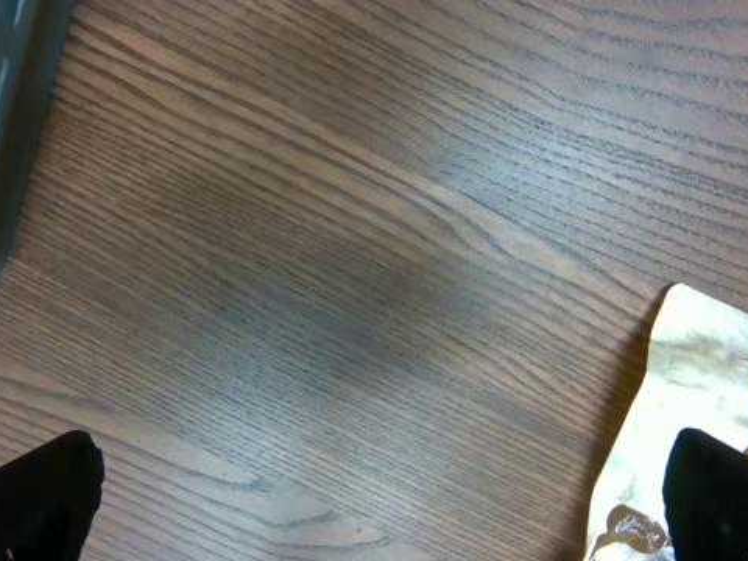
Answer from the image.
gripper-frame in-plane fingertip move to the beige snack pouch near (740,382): right by 166 mm, then down by 66 mm
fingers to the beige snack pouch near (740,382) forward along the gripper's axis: 110 mm
